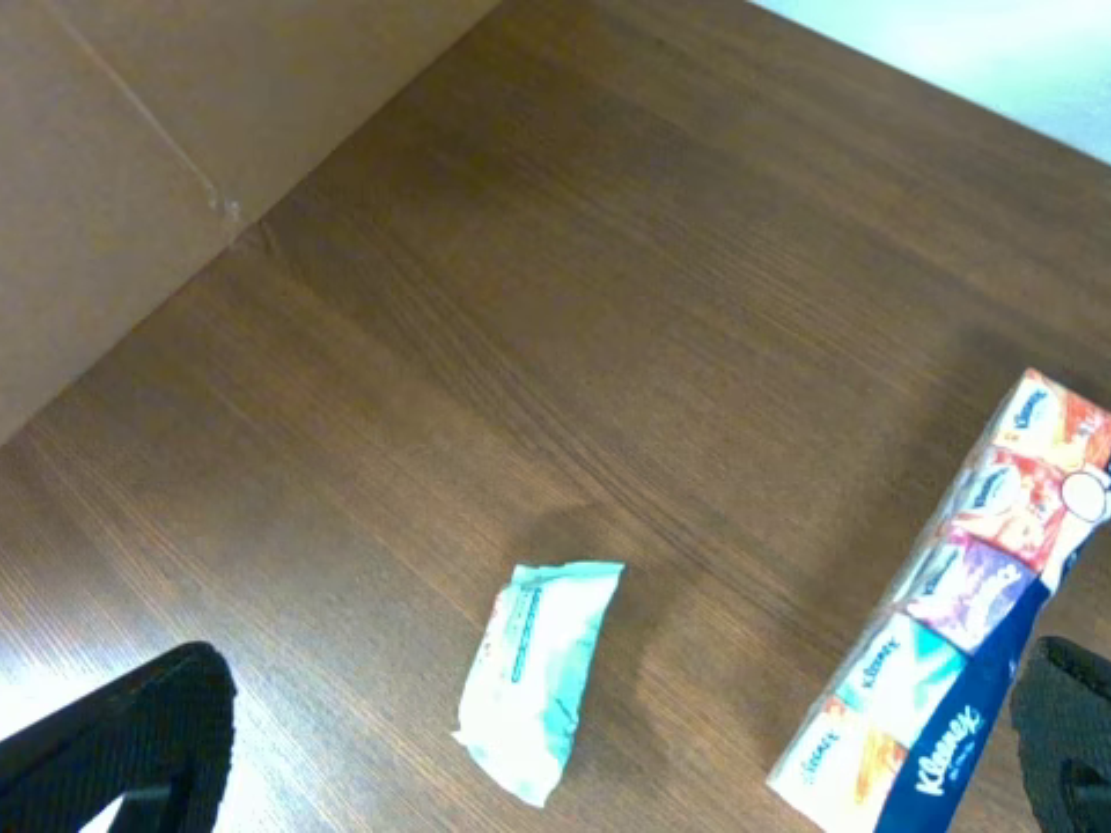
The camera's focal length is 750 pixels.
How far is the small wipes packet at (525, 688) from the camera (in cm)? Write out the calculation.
True size ≈ 11.1 cm
Edge pixels: (499, 784), (560, 568)
Size in pixels = √((560 - 499)² + (784 - 568)²) = 224 px
Depth = focal length × true size / size in pixels = 750 × 11.1 / 224 = 37.2 cm
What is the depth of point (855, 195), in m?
0.55
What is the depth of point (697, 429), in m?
0.48
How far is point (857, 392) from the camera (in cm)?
48.4
